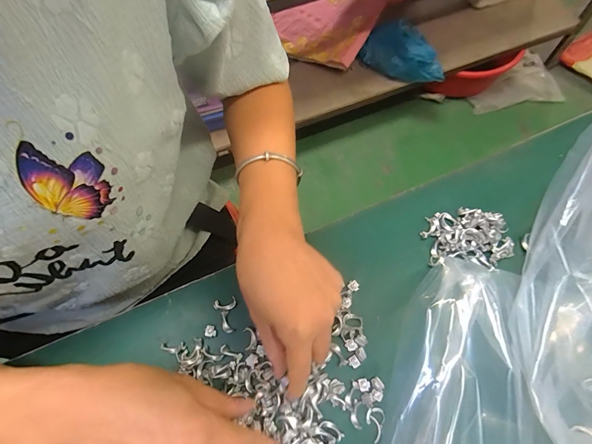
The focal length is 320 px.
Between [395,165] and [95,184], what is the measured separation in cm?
114.0

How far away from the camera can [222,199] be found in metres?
0.434

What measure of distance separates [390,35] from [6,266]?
1129 millimetres

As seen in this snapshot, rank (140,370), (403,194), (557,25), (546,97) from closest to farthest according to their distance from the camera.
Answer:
(140,370), (403,194), (557,25), (546,97)

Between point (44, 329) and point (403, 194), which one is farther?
point (44, 329)

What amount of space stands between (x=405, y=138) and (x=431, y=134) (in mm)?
96

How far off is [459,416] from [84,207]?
0.277 meters

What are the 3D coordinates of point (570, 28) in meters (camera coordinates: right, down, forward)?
(0.895, -0.630, 1.053)

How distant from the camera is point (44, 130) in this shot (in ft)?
0.518

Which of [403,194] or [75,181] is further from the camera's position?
[403,194]

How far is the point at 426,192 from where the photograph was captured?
32.2 cm

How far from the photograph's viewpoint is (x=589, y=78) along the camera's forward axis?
1.189 m

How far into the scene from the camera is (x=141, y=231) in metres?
0.248

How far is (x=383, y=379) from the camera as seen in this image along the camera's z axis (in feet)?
0.856

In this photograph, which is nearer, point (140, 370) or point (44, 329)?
point (140, 370)

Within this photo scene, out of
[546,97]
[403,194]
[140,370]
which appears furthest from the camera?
[546,97]

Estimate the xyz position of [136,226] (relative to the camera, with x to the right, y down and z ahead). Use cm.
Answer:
(-11.8, 0.4, 24.0)

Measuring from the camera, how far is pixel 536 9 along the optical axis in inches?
43.80

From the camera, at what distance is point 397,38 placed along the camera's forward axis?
99.9 centimetres

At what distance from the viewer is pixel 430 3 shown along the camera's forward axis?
1220mm

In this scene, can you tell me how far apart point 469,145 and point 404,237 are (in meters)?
1.075

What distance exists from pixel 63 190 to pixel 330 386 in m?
0.226

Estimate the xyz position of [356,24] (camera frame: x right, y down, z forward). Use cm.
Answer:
(20.0, -64.9, 106.2)
